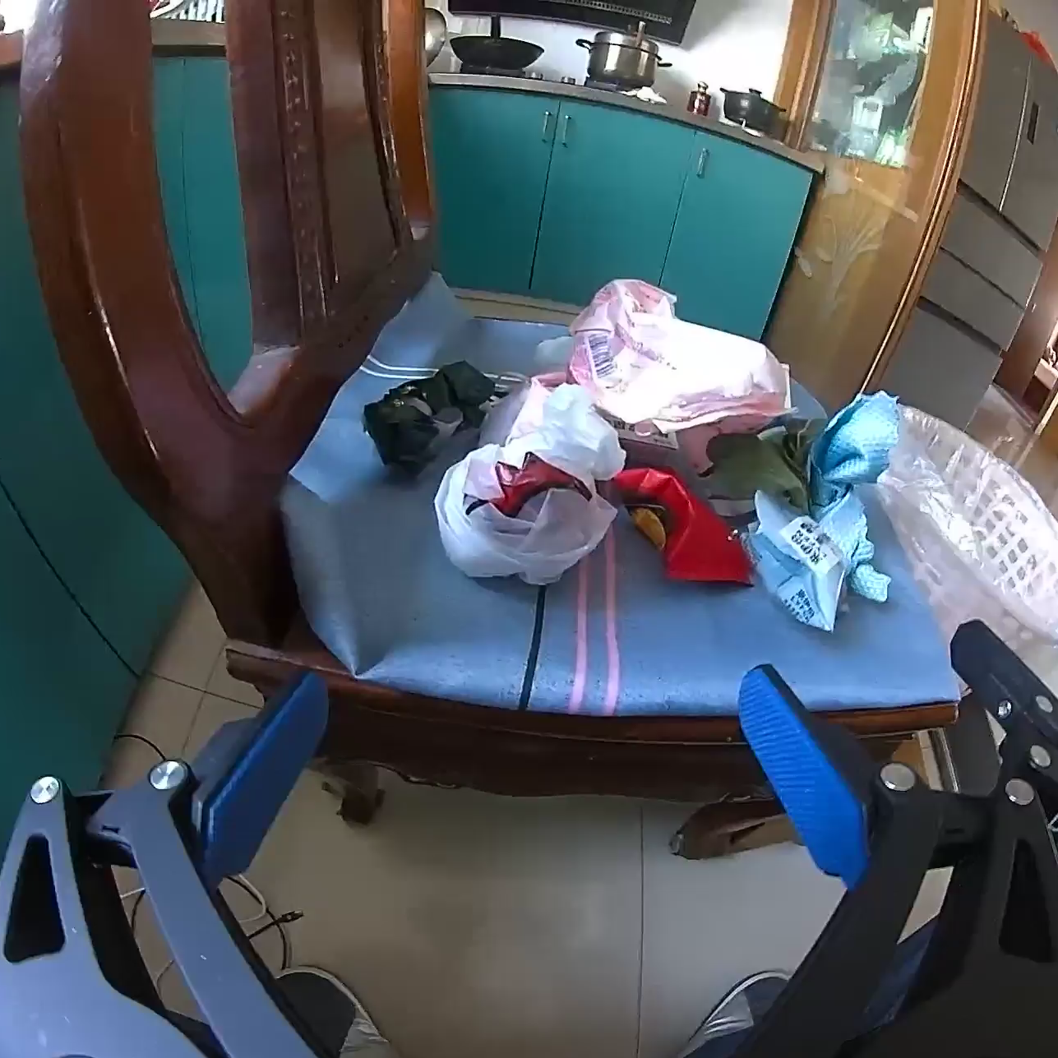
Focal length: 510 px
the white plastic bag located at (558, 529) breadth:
69 mm.
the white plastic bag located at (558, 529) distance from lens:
217 mm.
